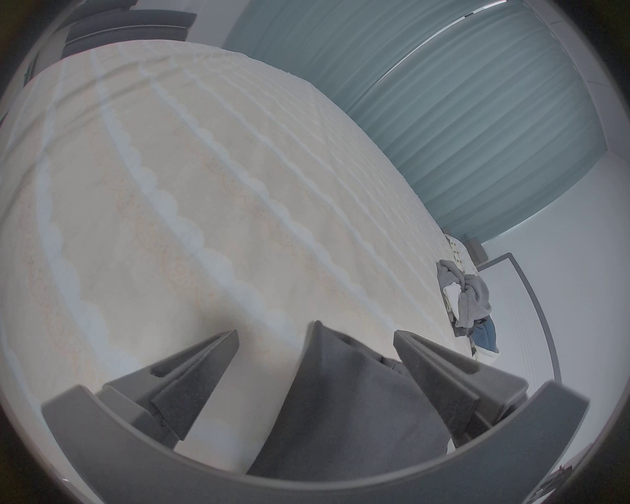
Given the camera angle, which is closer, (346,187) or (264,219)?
(264,219)

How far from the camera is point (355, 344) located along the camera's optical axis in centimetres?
12.9

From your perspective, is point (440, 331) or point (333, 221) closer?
point (333, 221)

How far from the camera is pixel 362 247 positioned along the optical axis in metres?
0.215

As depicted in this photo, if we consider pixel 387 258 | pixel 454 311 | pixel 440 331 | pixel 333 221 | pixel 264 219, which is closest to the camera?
pixel 264 219

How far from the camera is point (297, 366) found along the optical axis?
0.100 meters

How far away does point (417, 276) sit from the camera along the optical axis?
30.8cm

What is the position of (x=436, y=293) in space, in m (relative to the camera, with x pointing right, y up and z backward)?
(0.300, -0.100, -0.354)

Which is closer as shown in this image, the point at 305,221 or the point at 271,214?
the point at 271,214

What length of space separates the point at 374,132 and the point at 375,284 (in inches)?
55.81

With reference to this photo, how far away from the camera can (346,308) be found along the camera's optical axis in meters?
0.151

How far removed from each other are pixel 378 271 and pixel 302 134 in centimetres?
26.4

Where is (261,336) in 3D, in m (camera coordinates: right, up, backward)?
(-0.032, -0.052, -0.096)

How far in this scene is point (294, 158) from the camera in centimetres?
21.1

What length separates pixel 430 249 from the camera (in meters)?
0.507

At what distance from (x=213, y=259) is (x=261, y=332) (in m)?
0.054

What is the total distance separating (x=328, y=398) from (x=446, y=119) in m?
1.624

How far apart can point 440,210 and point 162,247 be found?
1.746 m

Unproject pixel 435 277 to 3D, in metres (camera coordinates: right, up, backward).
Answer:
(0.340, -0.069, -0.409)

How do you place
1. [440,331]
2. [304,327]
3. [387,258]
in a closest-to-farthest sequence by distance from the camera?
1. [304,327]
2. [387,258]
3. [440,331]

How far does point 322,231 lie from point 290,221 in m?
0.039

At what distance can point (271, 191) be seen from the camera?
157mm

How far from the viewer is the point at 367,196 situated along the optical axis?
12.41 inches
